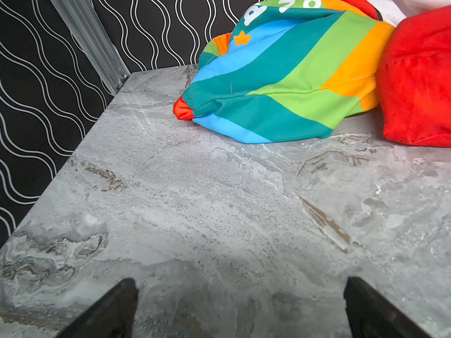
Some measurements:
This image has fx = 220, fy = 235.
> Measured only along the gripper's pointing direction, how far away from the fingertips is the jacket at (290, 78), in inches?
7.0 inches.
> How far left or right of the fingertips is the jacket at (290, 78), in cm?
Right 5.2 centimetres.
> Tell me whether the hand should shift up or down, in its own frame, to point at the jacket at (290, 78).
Up.
